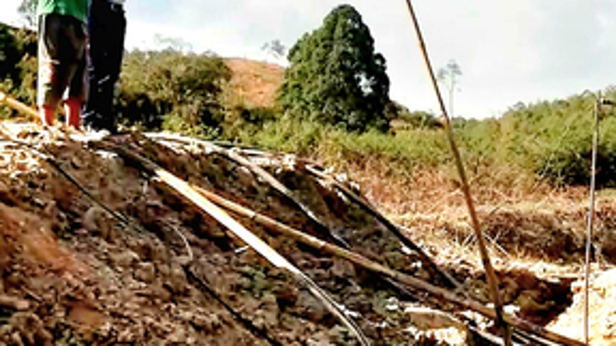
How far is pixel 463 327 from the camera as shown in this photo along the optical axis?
543 centimetres

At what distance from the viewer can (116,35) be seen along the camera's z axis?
670 centimetres

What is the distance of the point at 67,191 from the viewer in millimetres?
4785

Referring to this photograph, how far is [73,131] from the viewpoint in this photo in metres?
5.68

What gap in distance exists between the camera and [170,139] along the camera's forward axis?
643cm

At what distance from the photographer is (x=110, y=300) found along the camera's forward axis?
13.1 feet

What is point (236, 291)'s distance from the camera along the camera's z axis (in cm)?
477

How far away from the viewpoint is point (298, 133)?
20.6 meters

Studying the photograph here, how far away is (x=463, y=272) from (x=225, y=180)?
15.4 ft

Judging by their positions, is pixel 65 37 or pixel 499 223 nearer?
pixel 65 37

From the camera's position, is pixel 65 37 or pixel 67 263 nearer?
pixel 67 263

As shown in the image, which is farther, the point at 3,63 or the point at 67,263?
the point at 3,63

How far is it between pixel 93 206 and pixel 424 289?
4.75 ft

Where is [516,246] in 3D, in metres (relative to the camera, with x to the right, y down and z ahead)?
(2.83, 1.00, 15.47)

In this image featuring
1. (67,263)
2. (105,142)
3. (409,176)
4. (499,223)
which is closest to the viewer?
(67,263)

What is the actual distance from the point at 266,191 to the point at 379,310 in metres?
1.35

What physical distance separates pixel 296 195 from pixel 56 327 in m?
3.22

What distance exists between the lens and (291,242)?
5.70 metres

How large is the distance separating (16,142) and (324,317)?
146 centimetres

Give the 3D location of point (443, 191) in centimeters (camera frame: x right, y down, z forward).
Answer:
(211, 28, 1787)

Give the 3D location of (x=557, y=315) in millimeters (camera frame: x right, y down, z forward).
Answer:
(2816, 1610, 12784)

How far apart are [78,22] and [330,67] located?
18.1 metres

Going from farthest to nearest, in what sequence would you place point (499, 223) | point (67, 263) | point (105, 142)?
point (499, 223), point (105, 142), point (67, 263)
